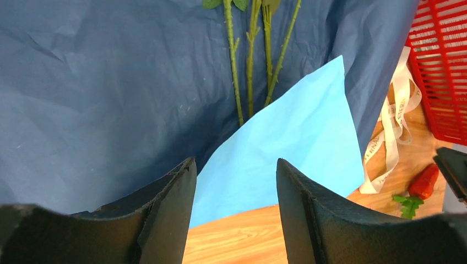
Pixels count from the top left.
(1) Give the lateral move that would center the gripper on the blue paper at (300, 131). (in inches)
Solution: My estimate is 2.9 inches right.
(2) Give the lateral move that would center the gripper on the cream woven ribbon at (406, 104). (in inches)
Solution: My estimate is 12.7 inches right.
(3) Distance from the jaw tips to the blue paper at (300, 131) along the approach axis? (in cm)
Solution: Looks like 9.3 centimeters.
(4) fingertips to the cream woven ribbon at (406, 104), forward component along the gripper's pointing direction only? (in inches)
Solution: Approx. 9.8 inches.
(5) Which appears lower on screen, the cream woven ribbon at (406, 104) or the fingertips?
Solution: In the image, the fingertips appear lower than the cream woven ribbon at (406, 104).
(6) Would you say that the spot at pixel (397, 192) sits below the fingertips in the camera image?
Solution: Yes.
